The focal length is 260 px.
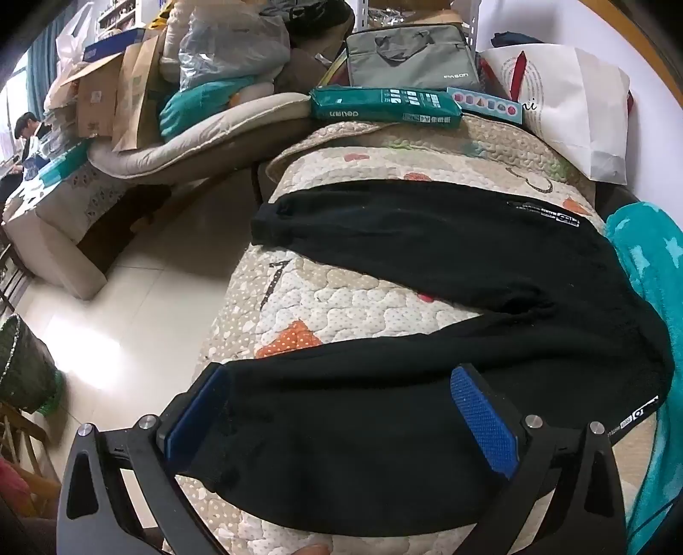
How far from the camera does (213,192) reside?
109.0 centimetres

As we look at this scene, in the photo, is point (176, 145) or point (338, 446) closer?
point (338, 446)

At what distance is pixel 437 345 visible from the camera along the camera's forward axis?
0.174 m

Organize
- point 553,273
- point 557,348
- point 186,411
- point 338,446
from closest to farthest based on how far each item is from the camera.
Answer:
point 186,411
point 338,446
point 557,348
point 553,273

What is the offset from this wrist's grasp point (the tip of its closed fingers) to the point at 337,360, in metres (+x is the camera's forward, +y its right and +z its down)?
(0.045, -0.001, 0.015)

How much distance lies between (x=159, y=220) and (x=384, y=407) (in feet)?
3.938

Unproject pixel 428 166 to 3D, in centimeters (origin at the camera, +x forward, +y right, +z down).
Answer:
(40.5, 15.4, -21.0)

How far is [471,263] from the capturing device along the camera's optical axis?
24.7 cm

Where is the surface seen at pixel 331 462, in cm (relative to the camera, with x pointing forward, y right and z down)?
(13.1, -0.5, 10.4)

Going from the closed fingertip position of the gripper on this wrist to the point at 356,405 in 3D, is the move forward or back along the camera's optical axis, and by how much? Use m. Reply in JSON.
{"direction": "forward", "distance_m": 0.029}

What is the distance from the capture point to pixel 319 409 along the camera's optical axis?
0.158m

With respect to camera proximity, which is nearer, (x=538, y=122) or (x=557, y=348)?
(x=557, y=348)

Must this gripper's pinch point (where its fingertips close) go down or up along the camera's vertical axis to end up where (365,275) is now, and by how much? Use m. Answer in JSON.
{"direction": "up", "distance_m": 0.046}

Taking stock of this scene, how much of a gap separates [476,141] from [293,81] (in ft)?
1.798

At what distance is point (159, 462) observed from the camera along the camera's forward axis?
4.7 cm

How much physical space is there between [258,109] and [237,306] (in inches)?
15.95

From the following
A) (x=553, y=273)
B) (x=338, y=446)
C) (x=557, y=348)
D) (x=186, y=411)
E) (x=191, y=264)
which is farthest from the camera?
(x=191, y=264)

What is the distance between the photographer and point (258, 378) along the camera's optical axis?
170 mm

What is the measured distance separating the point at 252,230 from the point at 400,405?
0.238 meters

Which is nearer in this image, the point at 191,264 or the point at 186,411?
the point at 186,411

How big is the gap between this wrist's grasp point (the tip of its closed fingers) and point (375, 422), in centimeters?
5.8

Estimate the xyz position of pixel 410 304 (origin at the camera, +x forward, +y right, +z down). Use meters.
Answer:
(0.225, 0.061, 0.015)

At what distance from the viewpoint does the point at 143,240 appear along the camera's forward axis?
87.0cm

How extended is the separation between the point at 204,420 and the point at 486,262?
276 millimetres

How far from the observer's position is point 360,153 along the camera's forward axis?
0.438 m

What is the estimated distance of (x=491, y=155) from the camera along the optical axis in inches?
18.51

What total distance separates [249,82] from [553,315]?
773 mm
